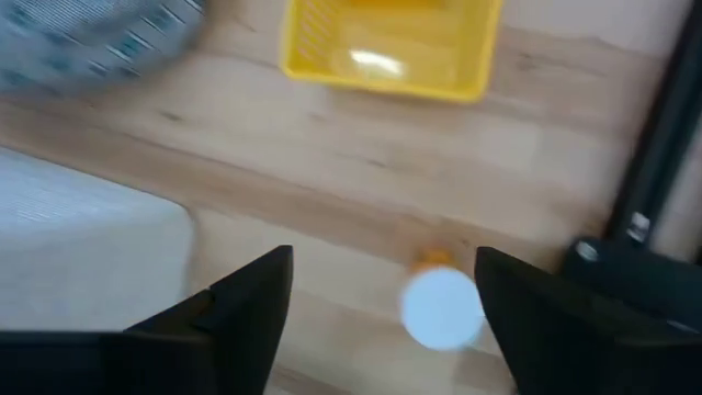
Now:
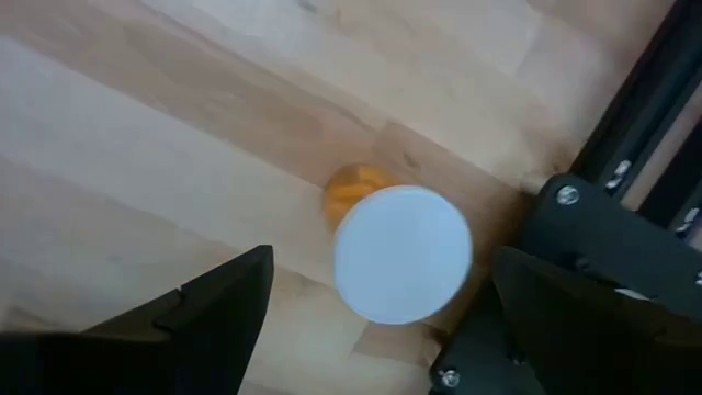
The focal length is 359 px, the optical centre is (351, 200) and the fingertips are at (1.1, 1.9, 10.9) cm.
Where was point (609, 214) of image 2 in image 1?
[628, 260]
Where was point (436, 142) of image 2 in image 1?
[480, 225]
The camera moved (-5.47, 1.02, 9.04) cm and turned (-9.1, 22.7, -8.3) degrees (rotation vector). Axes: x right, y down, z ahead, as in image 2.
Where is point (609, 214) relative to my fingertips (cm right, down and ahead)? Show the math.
Same point in image 1: (628, 260)
Lens distortion: small
Without the rotation = (628, 260) rotated by (9.1, -22.7, 8.3) degrees = (439, 219)
Parallax in x = 439 - 609 = -170 px
Pixels from centre = 439 - 351 = 88 px
Depth = (focal length × move right - pixels from centre × move ahead) / parallax = (359 × (-5.47) - 88 × 9.04) / (-170) = (-1963.73 - 795.52) / (-170) = -2759.25 / (-170) = 16.2 cm
Right of the camera ≈ 11.8 cm
Down from the camera ≈ 0.7 cm
From the fingertips = (right, down, depth) - fingertips = (11.8, 0.7, 16.2) - (1.1, 1.9, 10.9) = (10.7, -1.2, 5.3) cm
Between the fingers? no
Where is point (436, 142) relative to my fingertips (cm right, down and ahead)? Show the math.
Same point in image 1: (480, 225)
Lens distortion: small
Without the rotation = (480, 225) rotated by (9.1, -22.7, 8.3) degrees = (332, 175)
Parallax in x = 332 - 436 = -104 px
Pixels from centre = 332 - 351 = -19 px
Depth = (focal length × move right - pixels from centre × move ahead) / parallax = (359 × (-5.47) - (-19) × 9.04) / (-104) = (-1963.73 - (-171.76)) / (-104) = -1791.97 / (-104) = 17.2 cm
Right of the camera = (x - centre x) × depth / focal length = (436 - 351) × 17.2 / 359 = 4.1 cm
Down from the camera = (y - centre y) × depth / focal length = (142 - 200) × 17.2 / 359 = -2.8 cm
From the fingertips = (right, down, depth) - fingertips = (4.1, -2.8, 17.2) - (1.1, 1.9, 10.9) = (3.0, -4.7, 6.3) cm
Between the fingers? no
